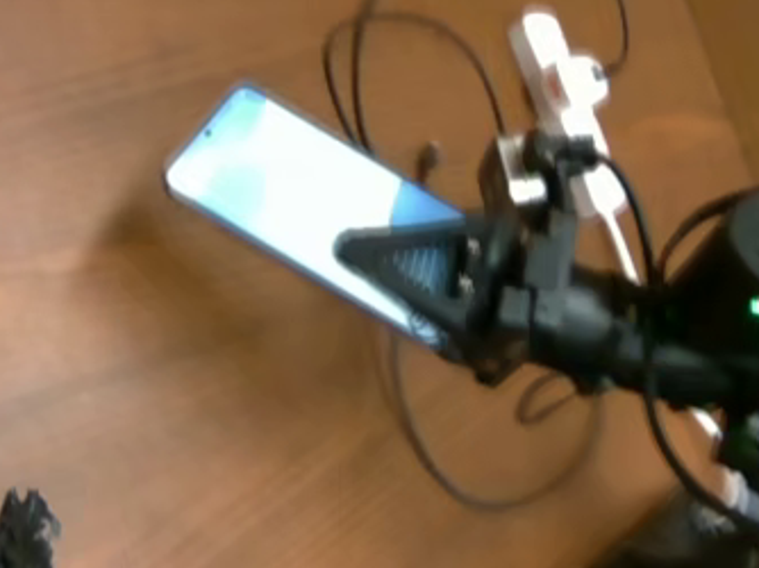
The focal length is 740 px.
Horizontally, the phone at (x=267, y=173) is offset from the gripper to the left.
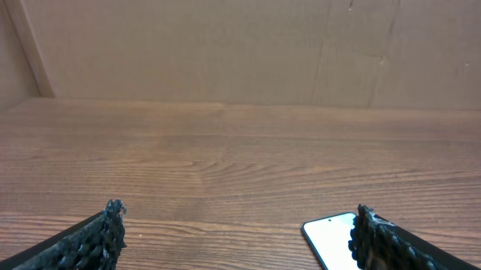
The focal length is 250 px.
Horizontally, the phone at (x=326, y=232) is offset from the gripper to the right.
